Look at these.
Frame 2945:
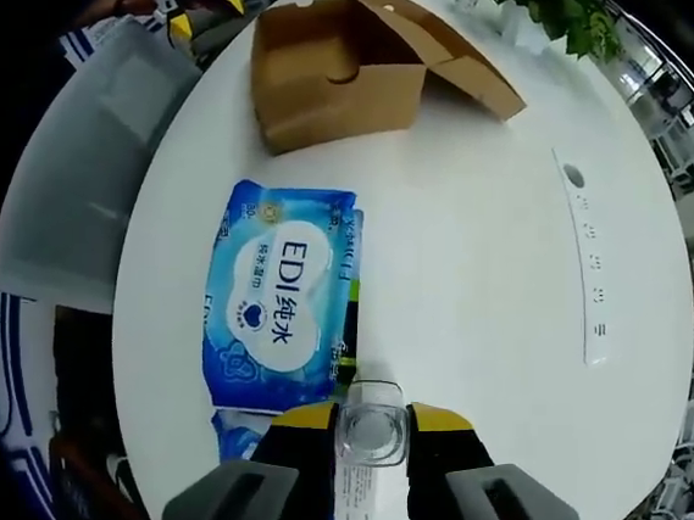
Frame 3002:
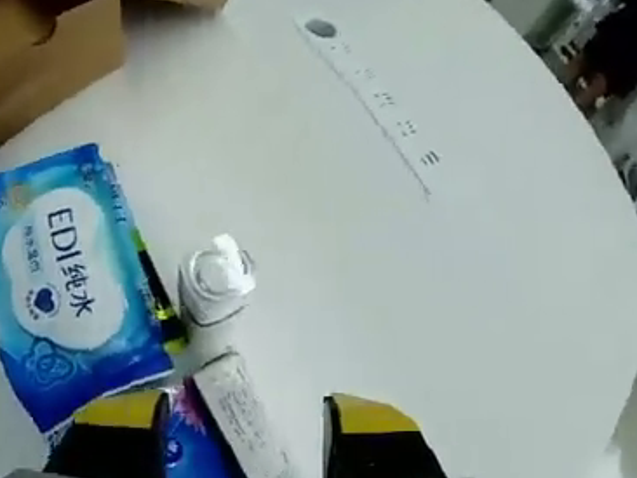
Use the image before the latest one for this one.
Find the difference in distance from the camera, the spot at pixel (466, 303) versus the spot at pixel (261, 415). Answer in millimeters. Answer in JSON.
{"value_mm": 55}
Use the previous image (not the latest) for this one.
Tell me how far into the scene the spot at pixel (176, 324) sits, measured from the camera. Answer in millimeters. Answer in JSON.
{"value_mm": 210}
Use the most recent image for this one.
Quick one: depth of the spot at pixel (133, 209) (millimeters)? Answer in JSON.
{"value_mm": 250}
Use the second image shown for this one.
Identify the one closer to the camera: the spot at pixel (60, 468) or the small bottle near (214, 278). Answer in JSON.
{"value": "spot at pixel (60, 468)"}
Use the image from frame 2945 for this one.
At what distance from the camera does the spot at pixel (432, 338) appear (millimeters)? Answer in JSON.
{"value_mm": 199}
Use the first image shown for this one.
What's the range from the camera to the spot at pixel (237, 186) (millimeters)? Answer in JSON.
{"value_mm": 189}
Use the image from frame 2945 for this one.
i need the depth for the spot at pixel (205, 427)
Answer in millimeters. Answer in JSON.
{"value_mm": 182}
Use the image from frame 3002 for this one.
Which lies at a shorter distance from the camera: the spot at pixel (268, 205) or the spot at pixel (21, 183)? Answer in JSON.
{"value": "spot at pixel (21, 183)"}
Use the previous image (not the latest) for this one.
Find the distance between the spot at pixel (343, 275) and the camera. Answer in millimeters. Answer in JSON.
{"value_mm": 179}
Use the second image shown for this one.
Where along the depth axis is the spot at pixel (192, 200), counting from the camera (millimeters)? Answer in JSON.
{"value_mm": 270}
